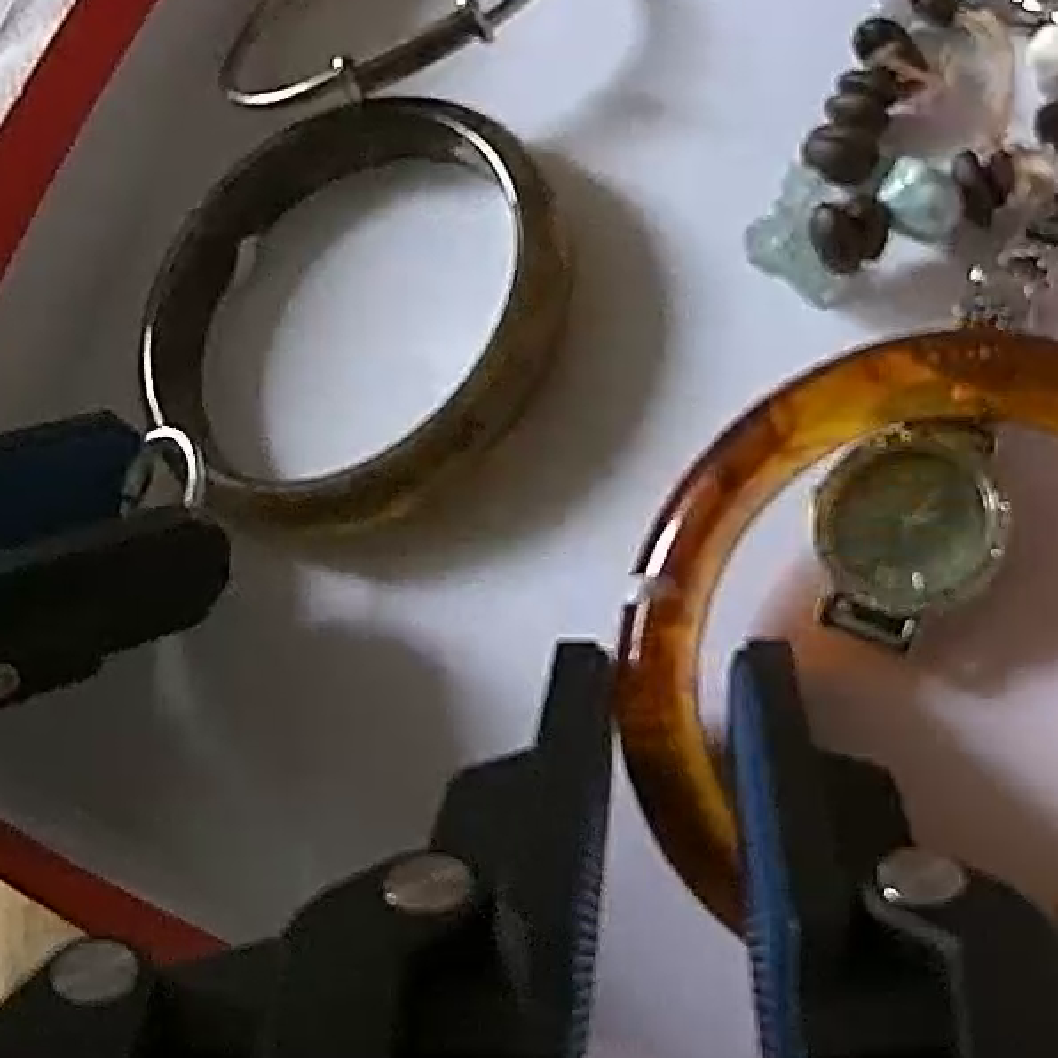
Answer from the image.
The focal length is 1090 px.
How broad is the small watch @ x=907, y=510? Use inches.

0.9 in

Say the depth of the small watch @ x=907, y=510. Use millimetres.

125 mm

